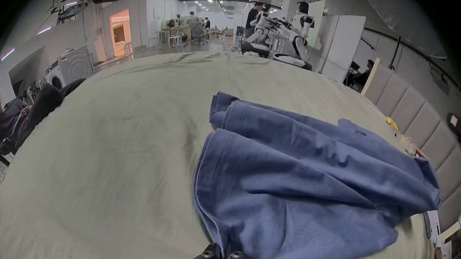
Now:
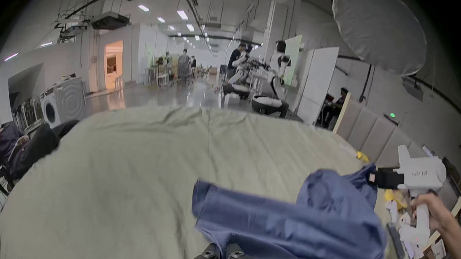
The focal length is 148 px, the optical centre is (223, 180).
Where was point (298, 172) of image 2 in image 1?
[335, 113]
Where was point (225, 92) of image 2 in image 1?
[243, 51]
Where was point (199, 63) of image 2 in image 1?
[214, 25]
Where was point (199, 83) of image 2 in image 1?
[214, 44]
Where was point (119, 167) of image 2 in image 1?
[123, 97]
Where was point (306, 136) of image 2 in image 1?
[336, 87]
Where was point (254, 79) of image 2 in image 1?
[274, 41]
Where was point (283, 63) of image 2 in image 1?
[306, 23]
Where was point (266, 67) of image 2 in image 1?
[288, 26]
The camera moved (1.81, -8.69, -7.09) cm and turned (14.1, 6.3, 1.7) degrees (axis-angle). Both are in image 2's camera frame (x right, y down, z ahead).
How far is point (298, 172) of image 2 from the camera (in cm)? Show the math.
In image 1: (335, 113)
Lens distortion: too large to triangulate
Estimated depth ~ 44.7 cm
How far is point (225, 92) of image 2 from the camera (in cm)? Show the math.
In image 1: (243, 51)
Lens distortion: too large to triangulate
Estimated depth ~ 331.3 cm
